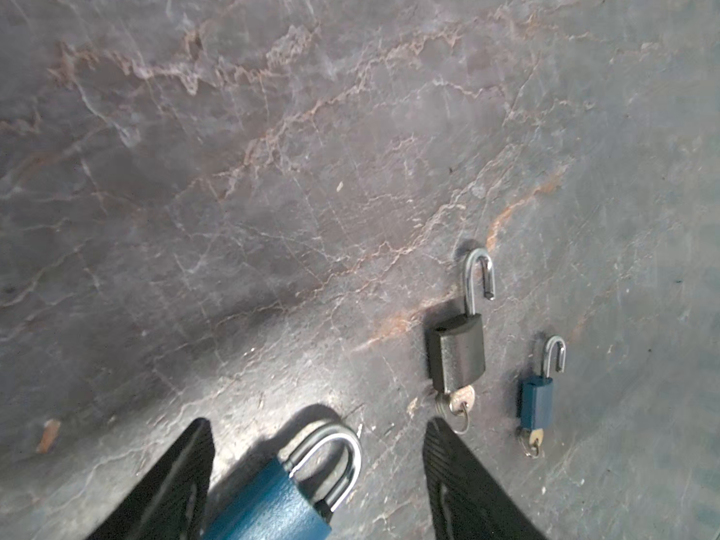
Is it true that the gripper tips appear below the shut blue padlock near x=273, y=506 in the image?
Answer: no
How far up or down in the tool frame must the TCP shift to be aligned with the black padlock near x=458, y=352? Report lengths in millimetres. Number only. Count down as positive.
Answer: 20
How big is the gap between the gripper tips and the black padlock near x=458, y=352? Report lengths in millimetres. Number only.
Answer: 90
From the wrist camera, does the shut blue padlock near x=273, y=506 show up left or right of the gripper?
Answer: left
